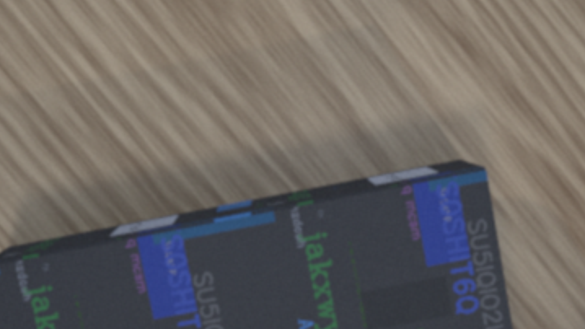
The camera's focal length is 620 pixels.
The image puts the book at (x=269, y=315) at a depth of 0.238 m.
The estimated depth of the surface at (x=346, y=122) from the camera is 0.261 m.
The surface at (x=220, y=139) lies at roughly 0.259 m from the camera.
